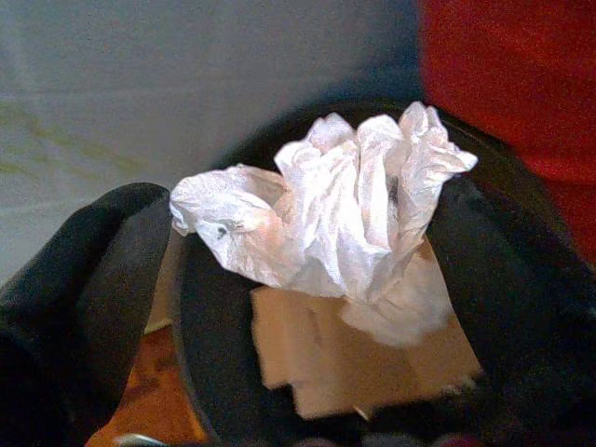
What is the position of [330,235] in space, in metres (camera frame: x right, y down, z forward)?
(0.008, 0.004, 0.092)

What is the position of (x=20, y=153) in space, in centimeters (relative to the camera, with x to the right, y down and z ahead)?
(-17.7, -4.2, 23.8)

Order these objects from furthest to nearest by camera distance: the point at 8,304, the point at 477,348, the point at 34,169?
the point at 34,169 > the point at 477,348 > the point at 8,304

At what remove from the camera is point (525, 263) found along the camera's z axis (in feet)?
0.209

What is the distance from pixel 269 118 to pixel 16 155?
17.4 cm

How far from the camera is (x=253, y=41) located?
0.239 meters

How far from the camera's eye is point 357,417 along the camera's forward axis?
13.15 inches

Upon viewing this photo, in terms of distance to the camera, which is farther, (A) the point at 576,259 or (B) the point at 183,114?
(B) the point at 183,114

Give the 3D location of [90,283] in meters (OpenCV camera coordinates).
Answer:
(-0.034, 0.011, 0.062)

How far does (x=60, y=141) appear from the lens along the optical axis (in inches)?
9.51

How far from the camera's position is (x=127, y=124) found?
0.827ft

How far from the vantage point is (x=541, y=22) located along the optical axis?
0.140 meters

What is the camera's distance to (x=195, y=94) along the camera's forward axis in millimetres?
255

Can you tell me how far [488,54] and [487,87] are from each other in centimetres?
2.4

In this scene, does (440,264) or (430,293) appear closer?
(440,264)

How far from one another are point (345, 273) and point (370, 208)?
18 mm

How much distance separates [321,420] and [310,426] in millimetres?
11

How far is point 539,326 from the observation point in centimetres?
6.1

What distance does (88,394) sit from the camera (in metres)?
0.063

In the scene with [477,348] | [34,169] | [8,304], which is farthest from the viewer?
[34,169]

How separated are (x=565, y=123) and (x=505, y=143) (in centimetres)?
3.8

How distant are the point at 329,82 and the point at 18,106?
207 millimetres

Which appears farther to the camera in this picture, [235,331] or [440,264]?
[235,331]
